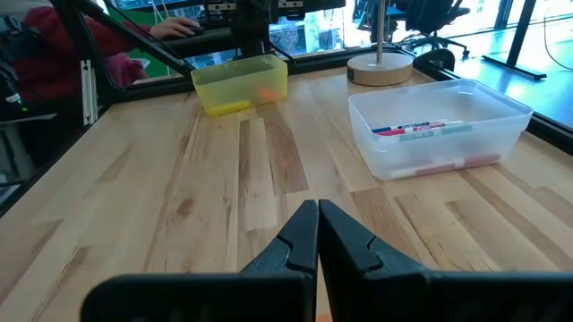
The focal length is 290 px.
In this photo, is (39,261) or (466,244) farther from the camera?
(39,261)

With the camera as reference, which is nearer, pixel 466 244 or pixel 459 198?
pixel 466 244

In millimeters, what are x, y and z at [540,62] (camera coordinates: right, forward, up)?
(2536, 2927, 1012)

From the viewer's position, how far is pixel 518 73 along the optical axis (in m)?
2.79

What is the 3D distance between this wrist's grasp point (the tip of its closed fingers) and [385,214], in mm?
220

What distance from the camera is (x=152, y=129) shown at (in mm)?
554

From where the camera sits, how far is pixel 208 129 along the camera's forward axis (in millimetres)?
527

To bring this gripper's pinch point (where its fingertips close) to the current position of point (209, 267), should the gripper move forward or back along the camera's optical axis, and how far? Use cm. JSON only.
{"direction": "forward", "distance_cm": 16.6}

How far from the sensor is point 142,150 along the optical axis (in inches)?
19.16

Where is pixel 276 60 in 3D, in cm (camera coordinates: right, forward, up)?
(-3.6, 62.4, 21.7)

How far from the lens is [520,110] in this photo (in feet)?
1.09

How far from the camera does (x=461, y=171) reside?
0.35 metres

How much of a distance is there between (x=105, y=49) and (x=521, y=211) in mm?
841

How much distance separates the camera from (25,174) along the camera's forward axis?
0.46 m

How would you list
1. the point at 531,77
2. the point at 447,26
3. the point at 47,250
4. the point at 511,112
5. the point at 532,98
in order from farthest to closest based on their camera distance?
the point at 447,26 → the point at 531,77 → the point at 532,98 → the point at 511,112 → the point at 47,250

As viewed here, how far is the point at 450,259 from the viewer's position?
0.25 meters

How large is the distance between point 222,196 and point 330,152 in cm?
16.3

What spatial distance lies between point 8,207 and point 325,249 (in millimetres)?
507

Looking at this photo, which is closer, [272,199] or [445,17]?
[272,199]

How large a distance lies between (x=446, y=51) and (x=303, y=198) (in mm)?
522

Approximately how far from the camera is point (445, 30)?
345.1 cm

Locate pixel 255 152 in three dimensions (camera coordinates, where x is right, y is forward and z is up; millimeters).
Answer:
(-56, 442, 13)

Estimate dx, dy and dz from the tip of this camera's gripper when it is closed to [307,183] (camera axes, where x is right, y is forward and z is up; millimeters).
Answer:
(8, 254, -10)

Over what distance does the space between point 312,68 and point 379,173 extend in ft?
1.54

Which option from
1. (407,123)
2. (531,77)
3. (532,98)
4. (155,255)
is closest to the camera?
(155,255)

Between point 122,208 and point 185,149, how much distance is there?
141 millimetres

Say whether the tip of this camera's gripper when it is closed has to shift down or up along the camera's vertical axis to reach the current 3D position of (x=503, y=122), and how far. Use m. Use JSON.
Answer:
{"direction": "up", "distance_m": 0.060}
